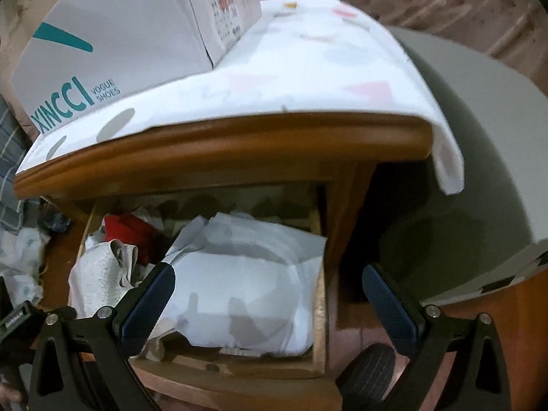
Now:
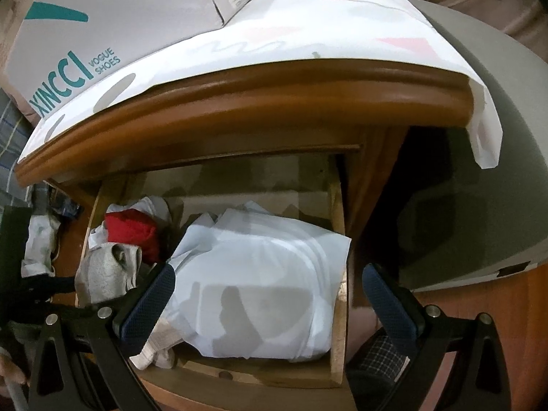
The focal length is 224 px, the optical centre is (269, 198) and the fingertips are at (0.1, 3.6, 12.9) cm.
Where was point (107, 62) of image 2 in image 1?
[108, 92]
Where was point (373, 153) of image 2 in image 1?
[346, 184]
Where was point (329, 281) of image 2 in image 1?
[308, 278]
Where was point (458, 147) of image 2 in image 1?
[430, 176]
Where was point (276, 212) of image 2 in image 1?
[261, 218]
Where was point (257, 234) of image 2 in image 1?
[244, 236]
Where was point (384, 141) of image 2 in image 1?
[356, 174]
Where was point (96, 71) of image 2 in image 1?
[97, 98]
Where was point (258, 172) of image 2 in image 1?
[245, 189]
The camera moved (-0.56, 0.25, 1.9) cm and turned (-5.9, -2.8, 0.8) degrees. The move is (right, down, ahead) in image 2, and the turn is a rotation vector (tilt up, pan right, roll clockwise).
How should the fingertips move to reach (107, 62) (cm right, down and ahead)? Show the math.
In image 1: (108, 92)
Lens distortion: too large to triangulate
Estimated depth ≈ 11.1 cm
Right of the camera ≈ -12.2 cm
Down from the camera ≈ -10.2 cm
From the fingertips = (right, down, depth) − fingertips = (-12.2, -10.2, 11.1) − (0.1, 3.6, 12.9) = (-12.3, -13.8, -1.8) cm
Between the fingers? no
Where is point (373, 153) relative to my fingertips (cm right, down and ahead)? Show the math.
In image 1: (346, 184)
Lens distortion: too large to triangulate
Estimated depth ≈ 14.0 cm
Right of the camera ≈ 7.1 cm
Down from the camera ≈ -3.1 cm
From the fingertips = (right, down, depth) − fingertips = (7.1, -3.1, 14.0) − (0.1, 3.6, 12.9) = (7.0, -6.7, 1.1) cm
Between the fingers? no
